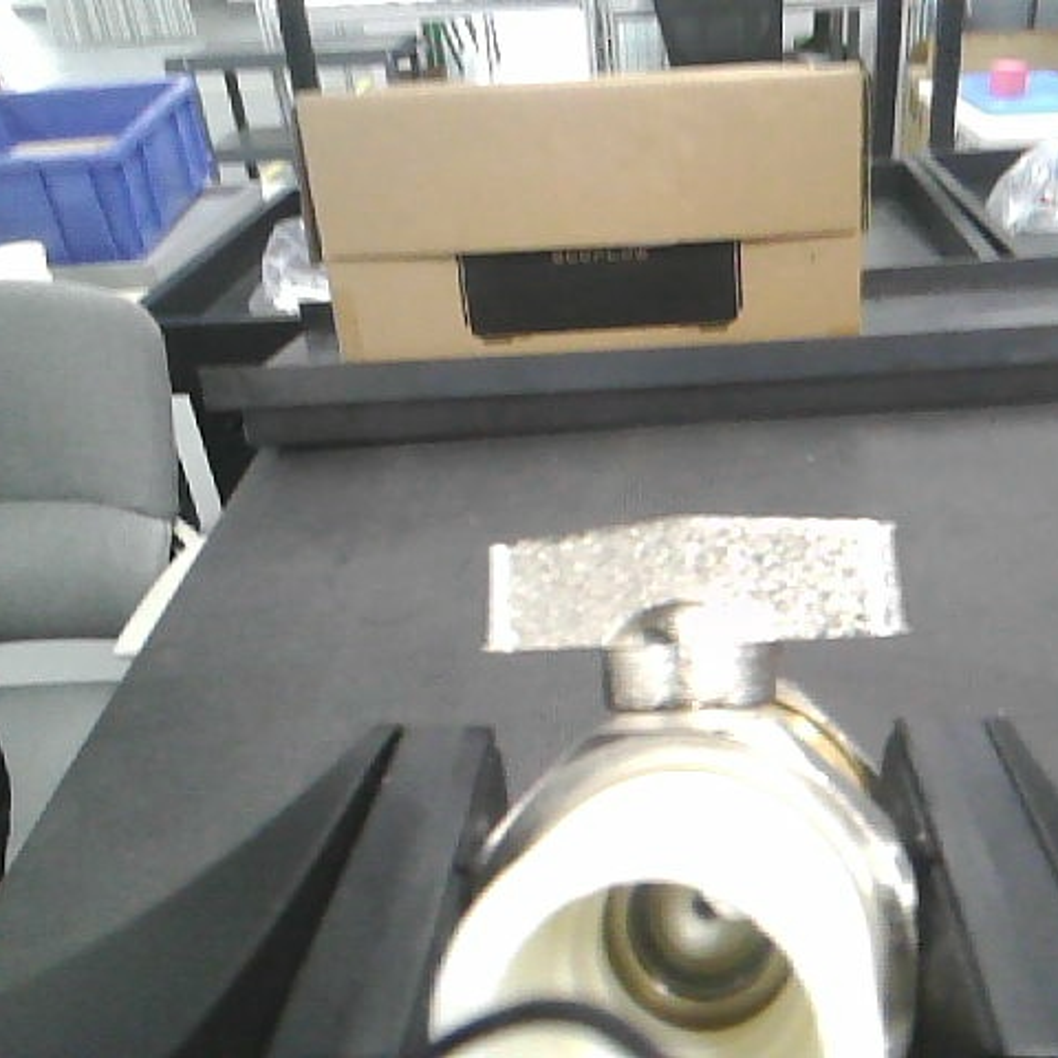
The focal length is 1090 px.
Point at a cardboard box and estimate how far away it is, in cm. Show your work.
Pixel: (682, 208)
Endpoints: (320, 227), (866, 196)
Apparent span = sqrt((866 - 320)^2 + (227 - 196)^2) = 547 px
Physical span ≈ 46.1 cm
Depth = focal length * physical span / apparent span = 1090 * 46.1 / 547 = 91.9 cm
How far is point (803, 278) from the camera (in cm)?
97.8
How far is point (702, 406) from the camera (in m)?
1.001
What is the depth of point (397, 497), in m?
0.913
